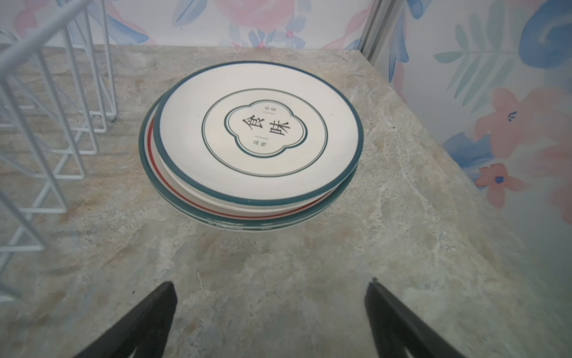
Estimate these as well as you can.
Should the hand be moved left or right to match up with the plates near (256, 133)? My answer: left.
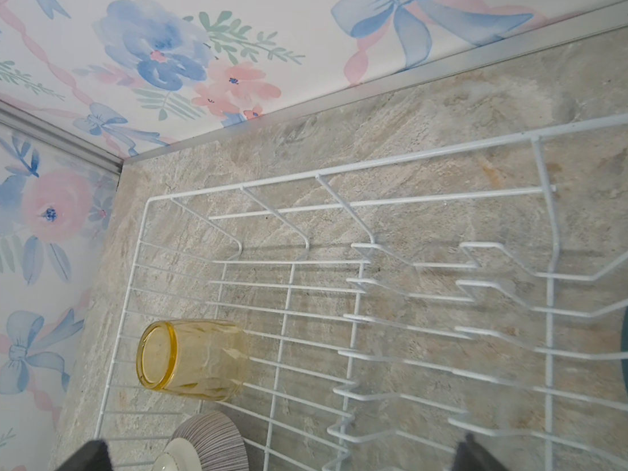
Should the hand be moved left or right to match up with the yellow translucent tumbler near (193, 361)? My answer: left.
